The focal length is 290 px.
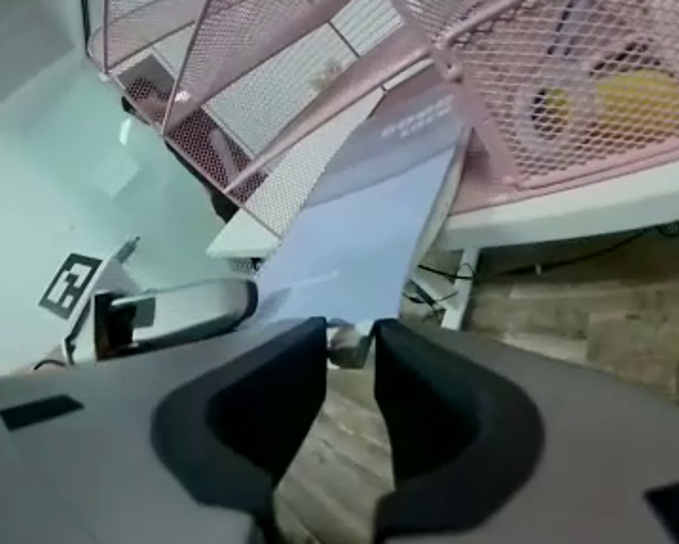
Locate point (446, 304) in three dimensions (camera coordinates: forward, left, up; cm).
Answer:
(91.2, -33.9, -11.3)

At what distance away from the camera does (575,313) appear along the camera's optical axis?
694 mm

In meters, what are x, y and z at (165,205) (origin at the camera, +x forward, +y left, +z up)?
(1.783, 1.193, 0.392)

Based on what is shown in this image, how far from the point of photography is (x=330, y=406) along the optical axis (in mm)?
1186

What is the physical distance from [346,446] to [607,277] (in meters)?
1.003

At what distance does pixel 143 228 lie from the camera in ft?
5.611

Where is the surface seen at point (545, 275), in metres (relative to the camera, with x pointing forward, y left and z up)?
(0.817, -0.652, -0.047)

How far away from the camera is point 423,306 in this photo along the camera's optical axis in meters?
1.124

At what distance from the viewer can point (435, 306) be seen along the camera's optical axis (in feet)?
3.540

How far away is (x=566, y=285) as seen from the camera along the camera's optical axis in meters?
0.748

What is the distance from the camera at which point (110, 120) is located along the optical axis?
4.895ft

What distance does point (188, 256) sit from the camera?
1.902 meters

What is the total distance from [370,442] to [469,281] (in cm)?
64.3

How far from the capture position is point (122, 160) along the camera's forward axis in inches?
62.20

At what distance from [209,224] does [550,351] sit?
2.043m
